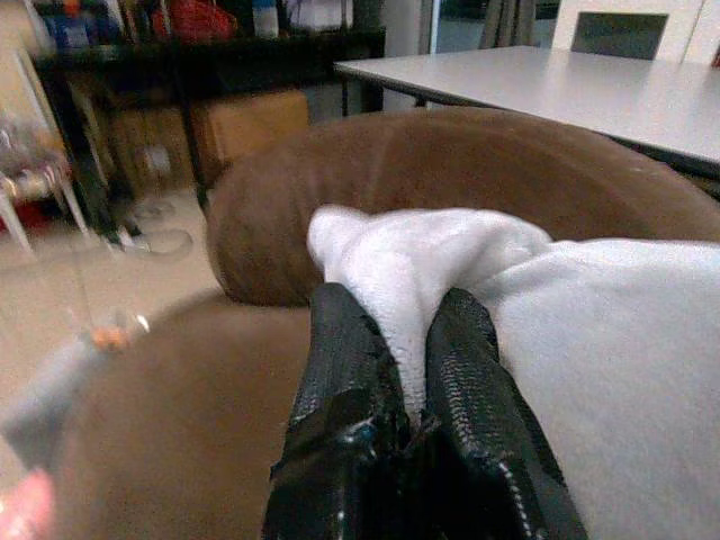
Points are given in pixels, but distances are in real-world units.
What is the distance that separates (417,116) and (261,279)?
1.279 ft

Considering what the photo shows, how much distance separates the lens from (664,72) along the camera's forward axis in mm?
951

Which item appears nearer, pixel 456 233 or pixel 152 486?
pixel 456 233

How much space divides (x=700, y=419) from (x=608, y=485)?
0.071ft

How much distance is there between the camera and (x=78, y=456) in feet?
1.90

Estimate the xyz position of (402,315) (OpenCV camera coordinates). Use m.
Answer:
(0.007, 0.007, 0.069)

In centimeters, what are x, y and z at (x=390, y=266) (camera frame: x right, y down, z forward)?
(0.6, 0.0, 7.7)

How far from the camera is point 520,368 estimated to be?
0.09 metres

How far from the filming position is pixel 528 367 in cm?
8.8

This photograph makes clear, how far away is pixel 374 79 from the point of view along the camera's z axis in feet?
3.23

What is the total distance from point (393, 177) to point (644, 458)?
660 mm

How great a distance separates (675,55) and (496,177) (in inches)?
31.76

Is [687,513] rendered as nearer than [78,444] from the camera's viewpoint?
Yes

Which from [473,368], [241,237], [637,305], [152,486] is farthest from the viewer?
[241,237]

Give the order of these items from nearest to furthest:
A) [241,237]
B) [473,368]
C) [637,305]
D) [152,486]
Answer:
[473,368], [637,305], [152,486], [241,237]

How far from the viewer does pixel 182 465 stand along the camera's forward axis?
540 mm

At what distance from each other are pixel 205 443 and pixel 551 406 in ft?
1.85

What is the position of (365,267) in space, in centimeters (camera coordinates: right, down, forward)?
(0.1, 0.0, 7.9)

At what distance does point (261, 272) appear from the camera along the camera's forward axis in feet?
2.68

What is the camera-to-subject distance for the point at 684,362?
0.261ft

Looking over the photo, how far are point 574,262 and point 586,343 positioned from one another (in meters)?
0.02

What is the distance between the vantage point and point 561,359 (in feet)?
0.29

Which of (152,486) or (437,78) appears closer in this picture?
(152,486)
